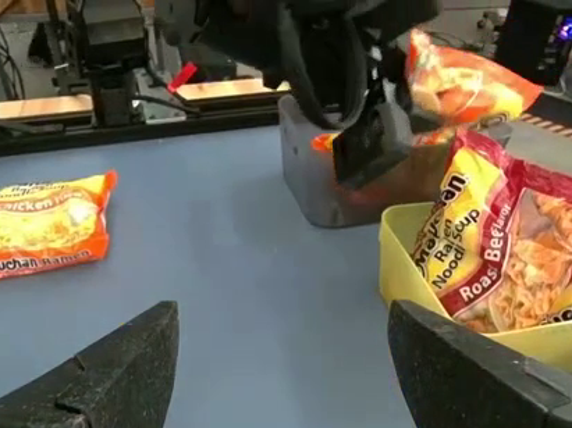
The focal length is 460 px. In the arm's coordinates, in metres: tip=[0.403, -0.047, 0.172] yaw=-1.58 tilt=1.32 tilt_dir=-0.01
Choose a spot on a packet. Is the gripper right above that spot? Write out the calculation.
Packet: pixel (27, 229)
Where the gripper would land: below the picture
Gap right in the picture ≈ -0.199 m
Gap up in the picture ≈ 0.233 m
Picture right, in the arm's axes = (cos(yaw), sin(yaw)) = (cos(-1.58), sin(-1.58)) = (-0.009, -1.000)
Picture up, in the arm's axes = (-sin(yaw), cos(yaw)) = (1.000, -0.009)
Move = gap right × picture right + gap up × picture up = -0.199 × (-0.009, -1.000) + 0.233 × (1.000, -0.009) = (0.235, 0.197) m
Goal = tip + move = (0.403, -0.047) + (0.235, 0.197) = (0.638, 0.150) m
Distance to move = √(0.235² + 0.197²) = 0.307 m
Lined up (within 0.02 m)? 0.307 ≥ 0.02, so no
